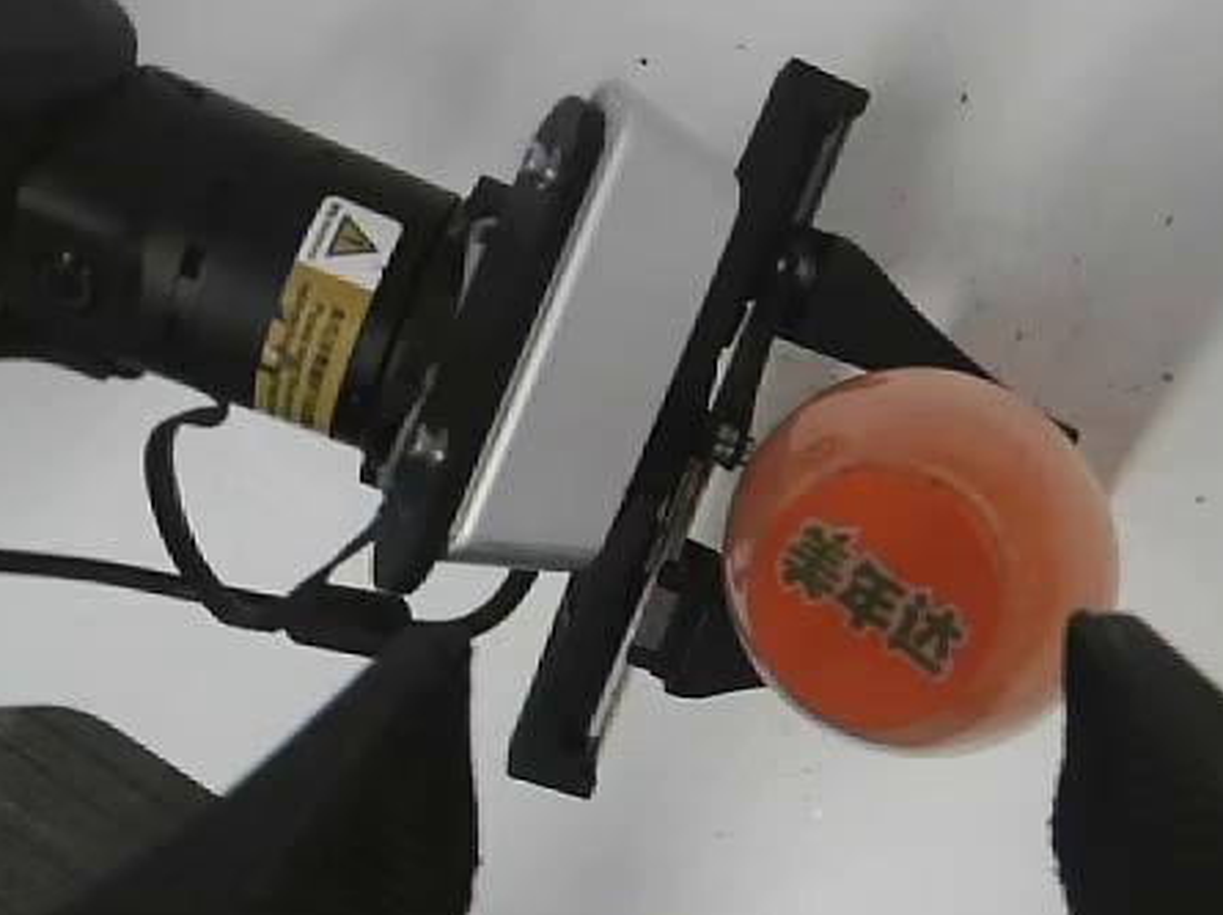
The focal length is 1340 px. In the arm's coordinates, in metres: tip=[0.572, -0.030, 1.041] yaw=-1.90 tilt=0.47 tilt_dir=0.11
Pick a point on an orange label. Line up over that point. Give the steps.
Orange label: pixel (878, 570)
Spot straight below the gripper: (817, 675)
Gap right in the image ≈ 0.007 m
Gap up in the image ≈ 0.012 m
Image right, in the arm's axes = (cos(yaw), sin(yaw)) = (cos(-1.90), sin(-1.90)) = (-0.323, -0.946)
Image up, in the arm's axes = (-sin(yaw), cos(yaw)) = (0.946, -0.323)
Move = gap right × image right + gap up × image up = 0.007 × (-0.323, -0.946) + 0.012 × (0.946, -0.323) = (0.009, -0.010) m
Goal = tip + move = (0.572, -0.030) + (0.009, -0.010) = (0.581, -0.040) m
Length of the move = √(0.009² + (-0.010)²) = 0.013 m
Lined up already (within 0.02 m)? 0.013 < 0.02, so yes
